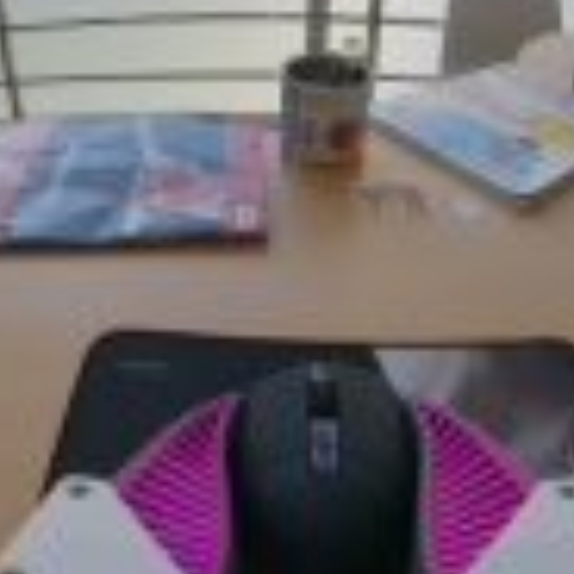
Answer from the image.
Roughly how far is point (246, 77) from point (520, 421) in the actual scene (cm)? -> They're about 169.8 cm apart.
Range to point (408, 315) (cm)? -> It's roughly 32.7 cm from the lens.
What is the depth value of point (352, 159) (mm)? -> About 439 mm.
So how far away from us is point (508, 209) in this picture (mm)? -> About 410 mm from the camera.
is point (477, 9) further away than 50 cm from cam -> Yes
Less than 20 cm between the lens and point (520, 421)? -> No
